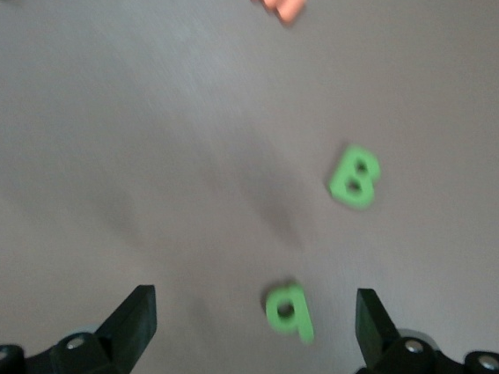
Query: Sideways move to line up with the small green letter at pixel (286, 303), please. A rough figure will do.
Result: Right 15 millimeters
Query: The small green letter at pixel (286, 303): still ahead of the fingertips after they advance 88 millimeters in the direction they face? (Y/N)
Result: N
